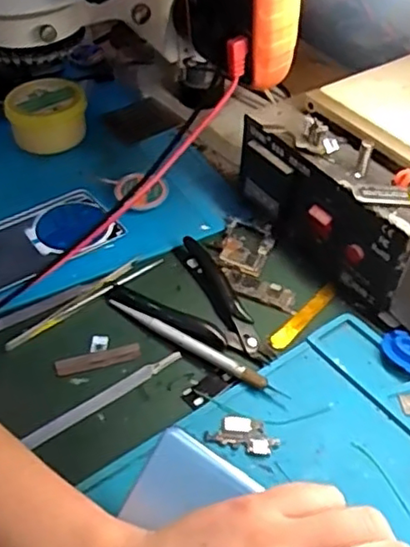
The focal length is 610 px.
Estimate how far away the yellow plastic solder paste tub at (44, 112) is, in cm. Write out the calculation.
Edge pixels: (3, 111), (86, 111)
Actual size across the view: about 8.1 cm
Size in the image = 86 - 3 = 83 px
Depth = focal length * actual size / size in the image = 610 * 8.1 / 83 = 59.5 cm
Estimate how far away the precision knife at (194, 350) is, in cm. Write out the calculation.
Edge pixels: (108, 299), (280, 393)
Actual size across the view: about 13.4 cm
Size in the image = sqrt((280 - 108)^2 + (393 - 299)^2) = 196 px
Depth = focal length * actual size / size in the image = 610 * 13.4 / 196 = 41.7 cm
